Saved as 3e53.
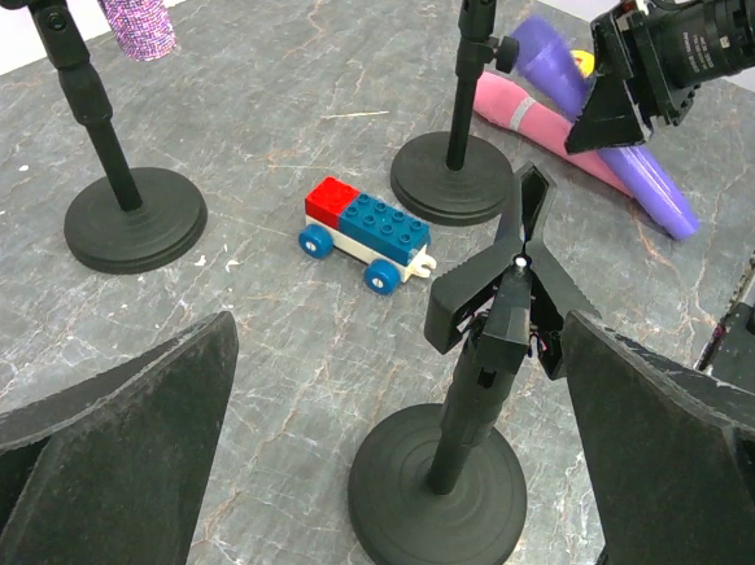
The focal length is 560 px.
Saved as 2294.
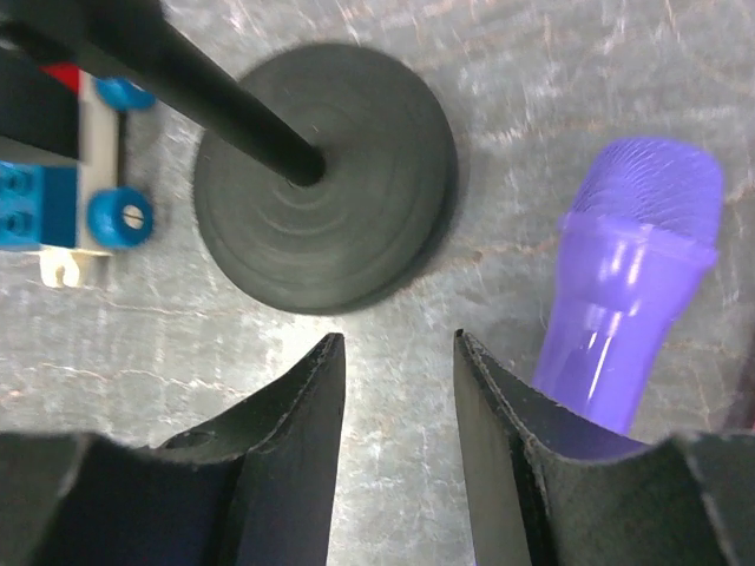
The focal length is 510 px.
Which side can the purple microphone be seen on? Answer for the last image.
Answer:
Right.
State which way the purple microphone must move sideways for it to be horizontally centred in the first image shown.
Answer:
Right.
